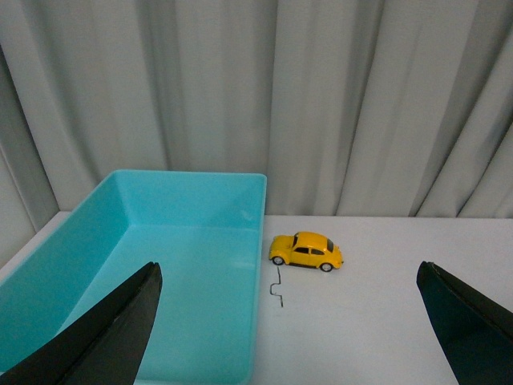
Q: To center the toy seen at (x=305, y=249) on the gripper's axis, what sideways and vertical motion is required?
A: Right 2.4 inches and down 8.6 inches
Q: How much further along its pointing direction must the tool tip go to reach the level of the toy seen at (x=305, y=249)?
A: 10.9 inches
